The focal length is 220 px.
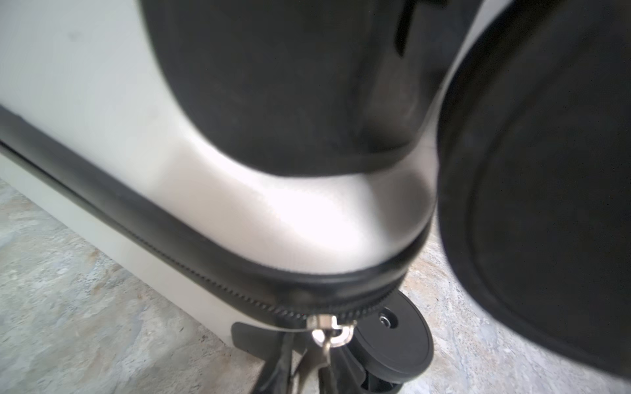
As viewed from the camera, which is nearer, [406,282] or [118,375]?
[118,375]

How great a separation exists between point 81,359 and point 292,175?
0.583 feet

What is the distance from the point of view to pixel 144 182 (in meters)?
0.061

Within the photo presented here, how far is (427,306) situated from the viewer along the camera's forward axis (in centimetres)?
19.7

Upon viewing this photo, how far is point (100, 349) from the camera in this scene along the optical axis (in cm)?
13.6

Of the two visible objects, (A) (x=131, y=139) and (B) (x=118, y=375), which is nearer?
(A) (x=131, y=139)

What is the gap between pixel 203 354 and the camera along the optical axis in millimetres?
143

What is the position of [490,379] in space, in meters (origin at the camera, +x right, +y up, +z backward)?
(0.138, -0.119, -0.163)

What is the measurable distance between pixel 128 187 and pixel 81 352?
141 mm

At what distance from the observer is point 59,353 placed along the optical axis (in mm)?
132

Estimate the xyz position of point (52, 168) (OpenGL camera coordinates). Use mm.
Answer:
(-80, 12, -70)

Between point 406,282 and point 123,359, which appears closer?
point 123,359

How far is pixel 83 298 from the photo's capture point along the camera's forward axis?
6.08 inches

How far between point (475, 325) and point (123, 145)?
0.862 ft

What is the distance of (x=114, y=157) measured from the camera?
0.061m

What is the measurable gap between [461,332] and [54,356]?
0.288m

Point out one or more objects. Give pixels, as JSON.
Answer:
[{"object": "black zipper band", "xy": [171, 231]}]

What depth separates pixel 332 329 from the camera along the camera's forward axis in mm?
68
